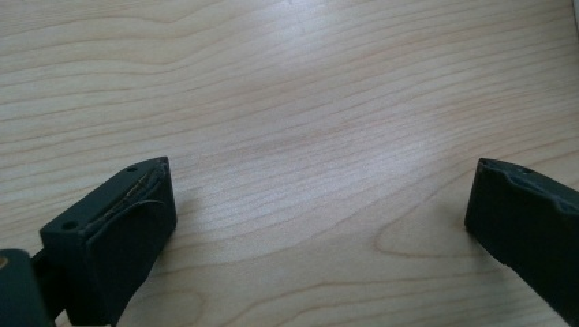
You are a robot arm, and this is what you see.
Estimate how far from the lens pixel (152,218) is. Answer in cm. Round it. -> 8
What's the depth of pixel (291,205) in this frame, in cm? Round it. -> 10
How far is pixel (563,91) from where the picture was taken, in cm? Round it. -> 12
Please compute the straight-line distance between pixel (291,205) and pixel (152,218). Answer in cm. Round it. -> 4
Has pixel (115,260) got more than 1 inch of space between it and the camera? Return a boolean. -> true
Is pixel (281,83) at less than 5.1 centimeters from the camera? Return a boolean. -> false
